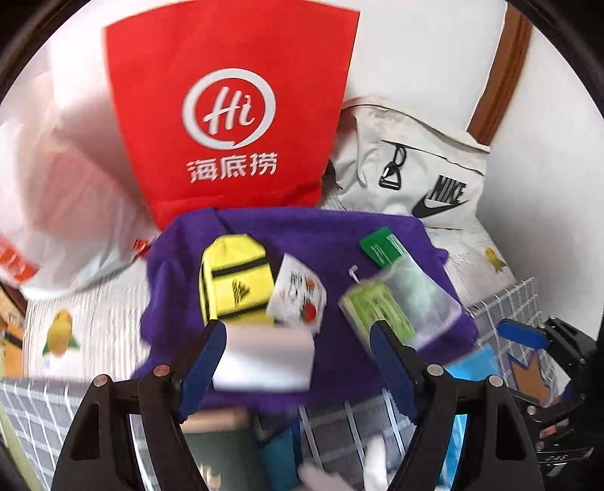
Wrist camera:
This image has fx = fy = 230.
Which one's nearer, point [222, 425] or point [258, 374]? -> point [222, 425]
point [188, 197] or point [279, 125] nearer to camera -> point [279, 125]
closest to cam between point [263, 380] and point [186, 286]? -> point [263, 380]
Tell me the distance from the camera to point [228, 247]. In inches, please. Digits only. -> 8.9
What's the as-the-crow-flies distance from point [188, 197] to point [228, 247] (inches)? Digits only. -> 3.4
